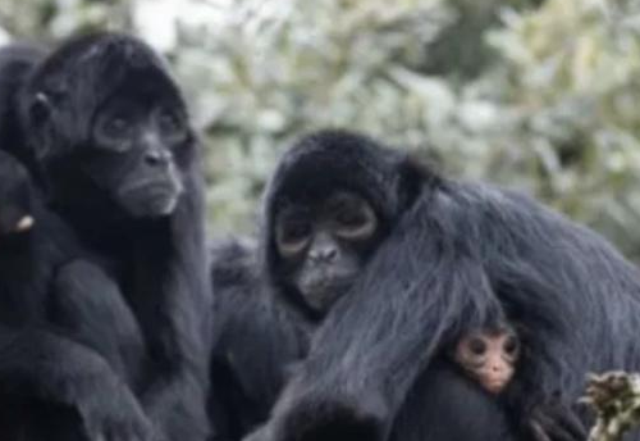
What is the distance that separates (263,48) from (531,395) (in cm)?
967

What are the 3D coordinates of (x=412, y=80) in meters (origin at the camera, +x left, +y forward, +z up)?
(-0.47, 25.61, 0.71)

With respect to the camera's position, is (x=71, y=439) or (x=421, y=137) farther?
(x=421, y=137)

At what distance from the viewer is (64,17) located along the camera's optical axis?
24371 millimetres

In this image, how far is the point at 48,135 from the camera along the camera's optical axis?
1935 cm

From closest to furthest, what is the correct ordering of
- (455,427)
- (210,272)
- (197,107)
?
(455,427) → (210,272) → (197,107)

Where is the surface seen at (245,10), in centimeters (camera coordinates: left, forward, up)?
(37, 2509, 103)

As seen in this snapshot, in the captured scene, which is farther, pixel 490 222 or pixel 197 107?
pixel 197 107

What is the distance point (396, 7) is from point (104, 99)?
5.96 meters

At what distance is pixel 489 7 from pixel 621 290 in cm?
1316

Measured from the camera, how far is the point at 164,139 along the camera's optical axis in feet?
64.0

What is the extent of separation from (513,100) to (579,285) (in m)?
9.70

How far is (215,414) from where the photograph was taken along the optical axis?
1985 centimetres

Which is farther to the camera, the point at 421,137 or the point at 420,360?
the point at 421,137

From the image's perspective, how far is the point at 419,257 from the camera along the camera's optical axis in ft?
52.8

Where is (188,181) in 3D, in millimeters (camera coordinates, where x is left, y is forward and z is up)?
(505, 19528, 150)

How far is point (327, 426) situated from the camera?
1529cm

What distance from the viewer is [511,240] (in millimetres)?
16292

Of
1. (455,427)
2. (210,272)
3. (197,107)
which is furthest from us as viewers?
(197,107)

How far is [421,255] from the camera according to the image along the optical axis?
1612 cm

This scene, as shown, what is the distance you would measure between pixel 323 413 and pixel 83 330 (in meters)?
3.06

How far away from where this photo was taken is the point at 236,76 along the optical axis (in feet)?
81.4

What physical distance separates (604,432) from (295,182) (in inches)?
216
